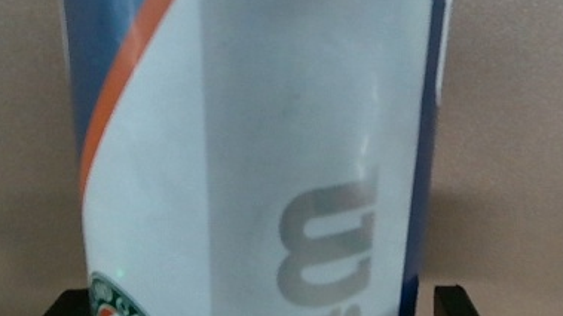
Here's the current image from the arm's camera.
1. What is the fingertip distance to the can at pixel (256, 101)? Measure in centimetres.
9.0
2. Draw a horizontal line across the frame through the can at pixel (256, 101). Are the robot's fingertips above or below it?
below
